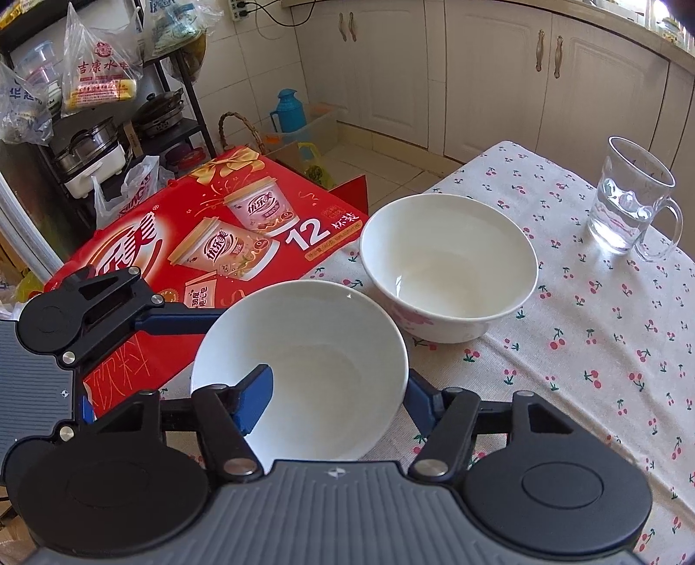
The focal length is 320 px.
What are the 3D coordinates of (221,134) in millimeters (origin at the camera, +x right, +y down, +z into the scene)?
(-535, -759, 1302)

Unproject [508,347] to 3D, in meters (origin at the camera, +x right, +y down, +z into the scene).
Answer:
(0.115, 0.033, 0.194)

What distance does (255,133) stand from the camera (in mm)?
1105

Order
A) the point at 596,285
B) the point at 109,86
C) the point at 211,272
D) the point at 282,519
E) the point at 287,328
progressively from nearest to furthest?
the point at 282,519 < the point at 287,328 < the point at 596,285 < the point at 211,272 < the point at 109,86

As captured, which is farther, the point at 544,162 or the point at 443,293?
the point at 544,162

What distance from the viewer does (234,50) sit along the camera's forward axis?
3.619 ft

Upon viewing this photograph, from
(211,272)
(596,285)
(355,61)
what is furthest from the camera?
(355,61)

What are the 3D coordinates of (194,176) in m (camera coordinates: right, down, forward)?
(-0.218, -0.186, 0.438)

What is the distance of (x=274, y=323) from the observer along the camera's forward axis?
16.5 cm

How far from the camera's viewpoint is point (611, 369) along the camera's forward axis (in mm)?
168

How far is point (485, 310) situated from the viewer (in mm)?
208

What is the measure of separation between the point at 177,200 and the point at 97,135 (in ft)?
2.351

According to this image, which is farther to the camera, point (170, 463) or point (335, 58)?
point (335, 58)

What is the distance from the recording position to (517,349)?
7.60 inches

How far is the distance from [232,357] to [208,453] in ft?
0.314

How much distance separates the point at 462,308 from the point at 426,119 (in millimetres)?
1183

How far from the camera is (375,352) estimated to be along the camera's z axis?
0.486ft

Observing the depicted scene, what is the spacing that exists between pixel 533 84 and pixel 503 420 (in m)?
1.074

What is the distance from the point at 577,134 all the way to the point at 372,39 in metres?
0.856

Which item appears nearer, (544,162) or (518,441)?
(518,441)

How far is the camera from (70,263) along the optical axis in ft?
1.217

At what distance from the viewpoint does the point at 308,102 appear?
1.526m

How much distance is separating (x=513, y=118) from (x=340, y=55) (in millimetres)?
829
